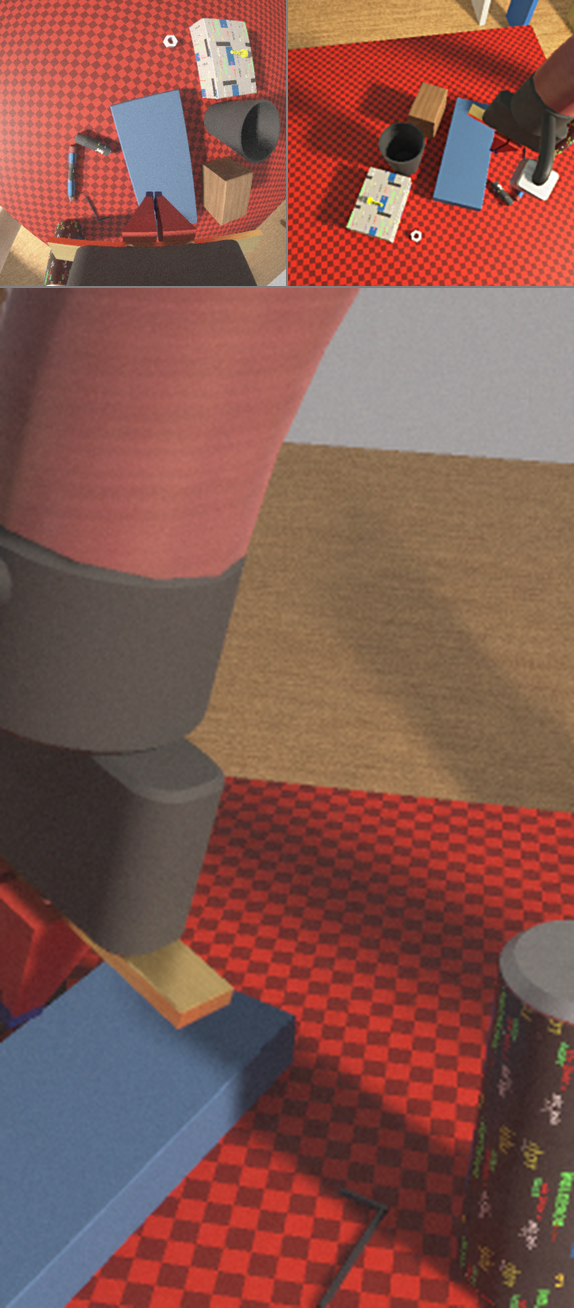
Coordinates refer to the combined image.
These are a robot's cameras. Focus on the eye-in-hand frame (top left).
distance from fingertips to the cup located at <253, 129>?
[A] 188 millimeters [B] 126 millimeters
[A] 188 millimeters
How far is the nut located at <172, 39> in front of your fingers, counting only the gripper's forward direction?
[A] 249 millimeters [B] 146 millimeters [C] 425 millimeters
[B] 146 millimeters
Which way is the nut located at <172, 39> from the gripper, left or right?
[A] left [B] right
[B] right
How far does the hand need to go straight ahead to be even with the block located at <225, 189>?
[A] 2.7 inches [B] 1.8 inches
[A] 2.7 inches
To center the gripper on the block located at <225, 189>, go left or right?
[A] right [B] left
[A] right
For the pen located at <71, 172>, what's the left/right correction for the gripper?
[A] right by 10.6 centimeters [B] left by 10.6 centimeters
[B] left by 10.6 centimeters
